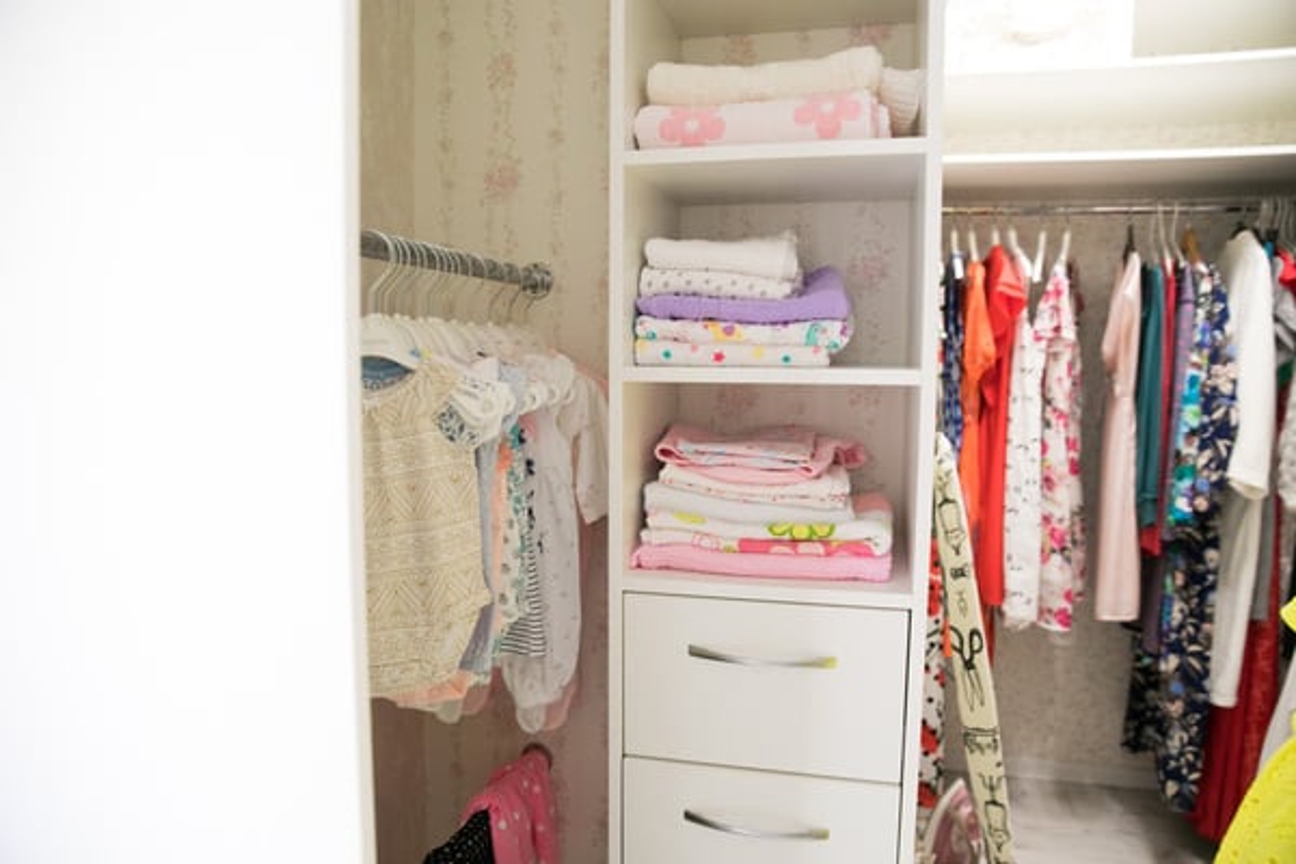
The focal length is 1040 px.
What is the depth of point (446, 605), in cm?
132.4
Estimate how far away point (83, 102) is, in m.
0.839
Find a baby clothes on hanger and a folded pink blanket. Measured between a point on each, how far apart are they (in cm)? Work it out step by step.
Baby clothes on hanger: at (420, 532), depth ≈ 131.0 cm
Folded pink blanket: at (761, 564), depth ≈ 152.9 cm
Gap in the image plane ≈ 45.8 cm
Depth gap = 152.9 - 131.0 = 21.9 cm
Straight-line distance = √(gap in the image plane² + depth gap²) = √(45.8² + 21.9²) = 50.8 cm
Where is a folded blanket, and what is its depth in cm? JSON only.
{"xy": [791, 83], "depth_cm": 149.5}
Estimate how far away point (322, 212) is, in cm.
81.9
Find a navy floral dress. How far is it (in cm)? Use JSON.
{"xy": [1189, 562], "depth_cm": 208.4}
